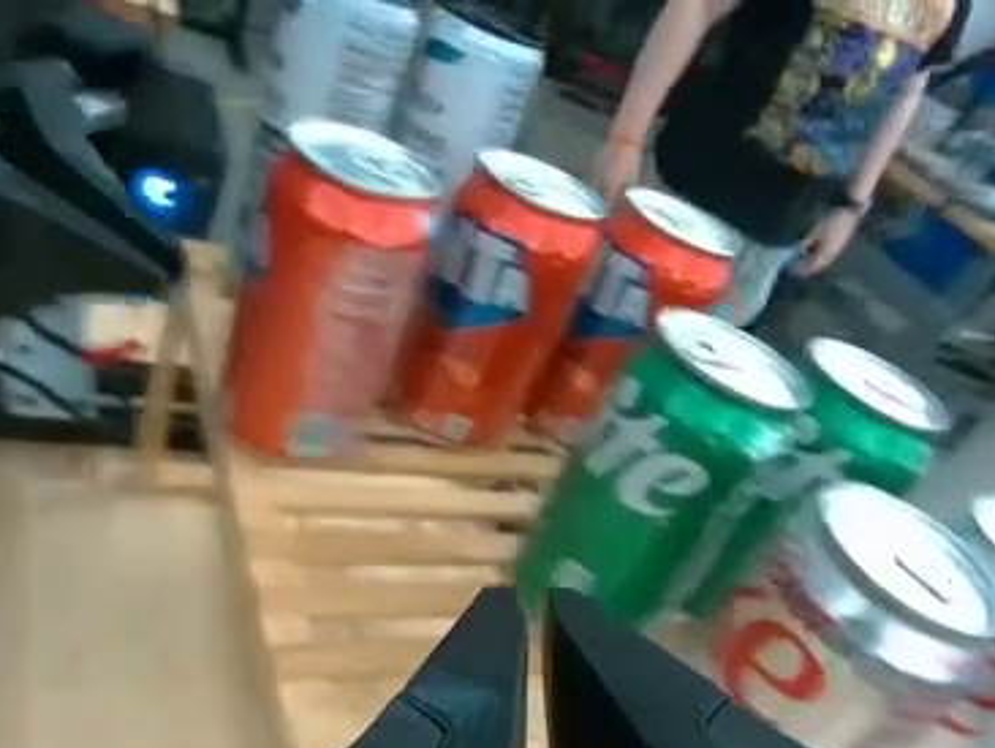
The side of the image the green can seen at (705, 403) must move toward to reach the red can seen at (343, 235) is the left.
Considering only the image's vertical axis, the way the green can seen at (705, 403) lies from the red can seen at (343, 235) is down.
